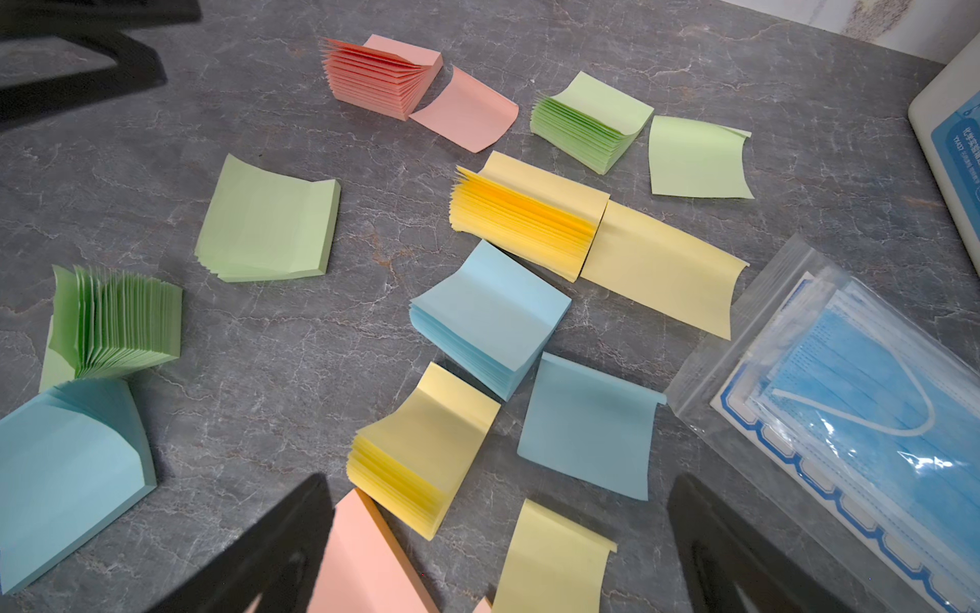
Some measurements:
Seen from the hand camera, aiming at the yellow page located at column 557, row 563 calls for a shift down.
The distance separating the blue page located at column 588, row 425 from the fingertips is 13 centimeters.
In the left-right direction, the yellow page located at column 557, row 563 is displaced from the claw by 3 centimeters right.
